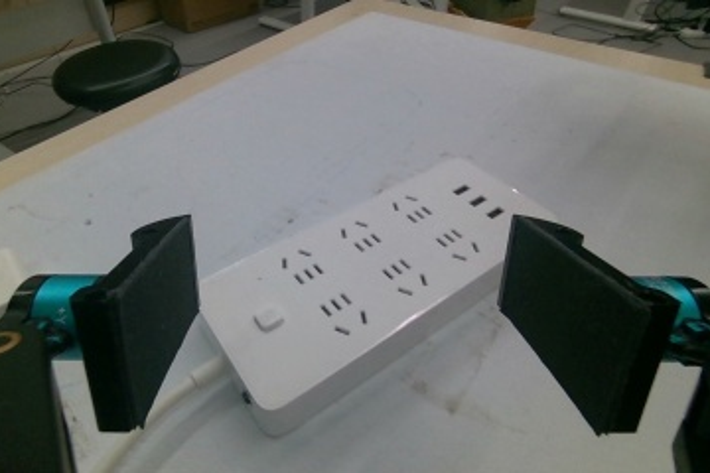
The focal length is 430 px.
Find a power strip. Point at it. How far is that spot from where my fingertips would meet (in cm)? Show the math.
Where the fingertips would meet: at (348, 264), depth ≈ 11.4 cm
Power strip: at (318, 310), depth ≈ 22.0 cm
Forward = object depth - fingertip depth = 22.0 - 11.4 = 10.6 cm
Right of the fingertips ≈ -0.6 cm
Down from the fingertips ≈ 3.0 cm
Distance = √(forward² + right² + down²) = √(10.6² + (-0.6)² + 3.0²) = 11.0 cm
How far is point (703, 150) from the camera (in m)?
0.367
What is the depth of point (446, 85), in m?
0.460
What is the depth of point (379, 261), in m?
0.244
